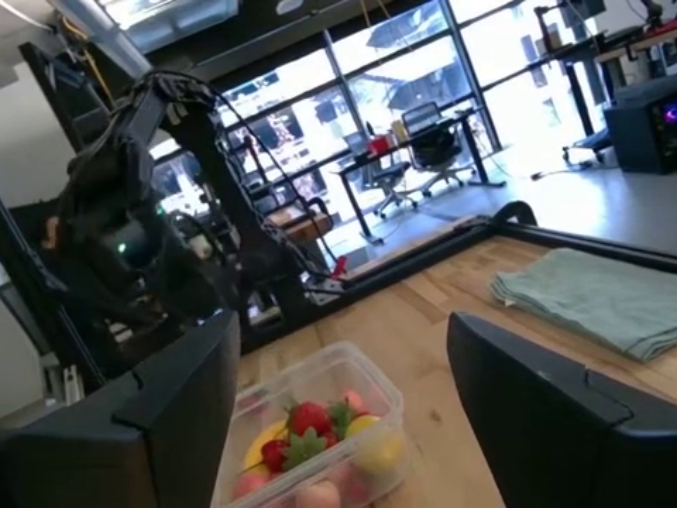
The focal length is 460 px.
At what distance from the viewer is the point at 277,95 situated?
4.111 metres

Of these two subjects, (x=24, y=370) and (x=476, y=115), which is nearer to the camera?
(x=24, y=370)

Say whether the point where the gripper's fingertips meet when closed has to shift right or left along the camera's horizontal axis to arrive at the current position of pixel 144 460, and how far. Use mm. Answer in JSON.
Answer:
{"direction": "left", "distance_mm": 28}

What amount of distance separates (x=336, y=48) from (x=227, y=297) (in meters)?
4.119

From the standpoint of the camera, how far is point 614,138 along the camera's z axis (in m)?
3.379

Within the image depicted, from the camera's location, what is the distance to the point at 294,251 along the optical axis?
75.7 cm

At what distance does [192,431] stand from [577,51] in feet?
13.499

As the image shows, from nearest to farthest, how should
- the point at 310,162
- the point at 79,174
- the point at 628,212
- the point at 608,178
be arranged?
the point at 79,174
the point at 628,212
the point at 608,178
the point at 310,162

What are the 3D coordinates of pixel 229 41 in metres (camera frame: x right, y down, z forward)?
(-0.959, -1.854, 3.952)

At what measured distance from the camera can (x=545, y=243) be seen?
699 millimetres

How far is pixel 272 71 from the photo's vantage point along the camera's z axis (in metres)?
4.072

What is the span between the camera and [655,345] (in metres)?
0.386

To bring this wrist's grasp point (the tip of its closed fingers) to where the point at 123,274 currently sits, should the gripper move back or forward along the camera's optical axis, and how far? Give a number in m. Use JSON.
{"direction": "forward", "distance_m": 0.294}

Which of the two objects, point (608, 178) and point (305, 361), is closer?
point (305, 361)

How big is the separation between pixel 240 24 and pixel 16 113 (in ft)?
6.396

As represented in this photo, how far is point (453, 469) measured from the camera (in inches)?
14.31

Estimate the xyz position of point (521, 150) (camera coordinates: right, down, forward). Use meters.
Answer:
(1.704, -0.971, 4.384)

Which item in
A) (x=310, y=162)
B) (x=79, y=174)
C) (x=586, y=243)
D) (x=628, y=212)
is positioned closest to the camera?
(x=79, y=174)

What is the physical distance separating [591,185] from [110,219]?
3.678 meters

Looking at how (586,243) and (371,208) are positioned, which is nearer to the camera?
(586,243)

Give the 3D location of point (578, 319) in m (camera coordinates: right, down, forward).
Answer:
(0.231, 0.063, 0.452)

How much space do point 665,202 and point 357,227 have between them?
7.666 ft

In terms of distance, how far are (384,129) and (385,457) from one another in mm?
4194

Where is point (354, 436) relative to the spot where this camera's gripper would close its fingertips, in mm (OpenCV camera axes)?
(7, 112, 219)

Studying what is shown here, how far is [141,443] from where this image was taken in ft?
0.176

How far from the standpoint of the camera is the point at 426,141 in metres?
4.222

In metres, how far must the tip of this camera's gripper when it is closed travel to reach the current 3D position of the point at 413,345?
0.480
